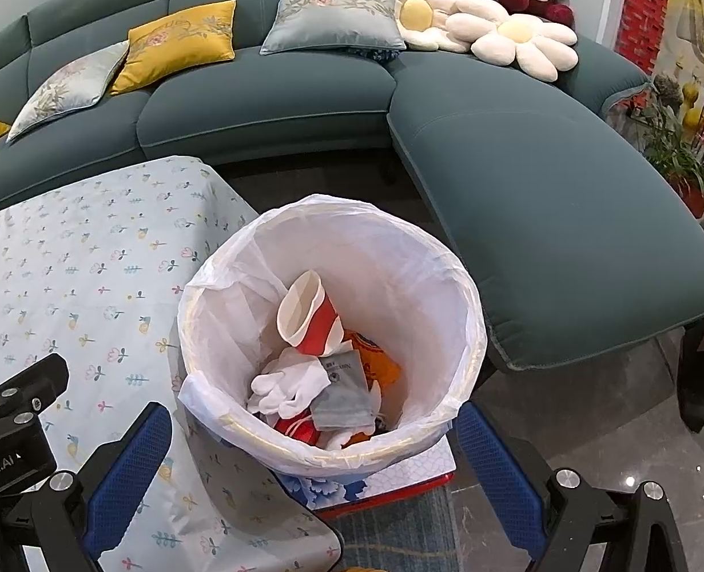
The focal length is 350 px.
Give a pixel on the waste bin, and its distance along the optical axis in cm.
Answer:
(428, 267), 34.7 cm

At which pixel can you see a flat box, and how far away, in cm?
(405, 481), 43.0 cm

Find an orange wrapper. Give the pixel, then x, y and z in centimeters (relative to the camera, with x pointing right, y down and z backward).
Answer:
(379,361), at (3.6, 9.5, -44.2)

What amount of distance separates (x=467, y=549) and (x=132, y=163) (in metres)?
1.24

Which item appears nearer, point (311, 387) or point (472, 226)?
point (311, 387)

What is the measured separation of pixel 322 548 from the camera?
0.26 meters

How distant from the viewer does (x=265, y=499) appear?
31.7 centimetres

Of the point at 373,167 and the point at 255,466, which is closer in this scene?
the point at 255,466

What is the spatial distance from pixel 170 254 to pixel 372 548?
591 millimetres

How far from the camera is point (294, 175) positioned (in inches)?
46.08

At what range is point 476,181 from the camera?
21.80 inches

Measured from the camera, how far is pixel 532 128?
2.174 feet

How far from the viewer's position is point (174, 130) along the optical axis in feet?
2.55

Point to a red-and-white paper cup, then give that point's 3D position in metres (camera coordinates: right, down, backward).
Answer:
[310,318], at (-0.044, 0.035, -0.376)

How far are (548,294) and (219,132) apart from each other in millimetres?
822

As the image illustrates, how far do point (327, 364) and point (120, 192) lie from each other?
15.07 inches

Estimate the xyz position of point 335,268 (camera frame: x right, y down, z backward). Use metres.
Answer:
(-0.018, -0.020, -0.408)

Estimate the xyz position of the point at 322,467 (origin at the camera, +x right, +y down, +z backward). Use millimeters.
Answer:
(-17, 115, -203)

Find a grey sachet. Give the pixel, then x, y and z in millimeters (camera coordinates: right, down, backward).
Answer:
(342, 398), at (-10, 129, -393)

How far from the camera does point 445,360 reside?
33.2cm

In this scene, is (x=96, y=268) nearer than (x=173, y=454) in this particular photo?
No

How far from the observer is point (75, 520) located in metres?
0.05
